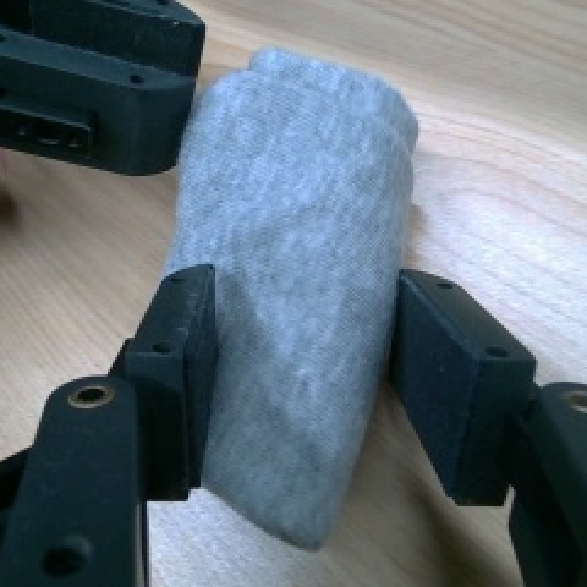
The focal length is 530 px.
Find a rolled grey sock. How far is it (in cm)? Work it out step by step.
Pixel: (294, 282)
Endpoints: (241, 513), (316, 62)
Size in the image = sqrt((316 - 241)^2 + (513 - 62)^2) = 457 px
Actual size: about 7.7 cm
Distance = focal length * actual size / size in the image = 530 * 7.7 / 457 = 8.9 cm
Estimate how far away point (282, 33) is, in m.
0.171
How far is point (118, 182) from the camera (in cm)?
16.6
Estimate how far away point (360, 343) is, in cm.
8.3
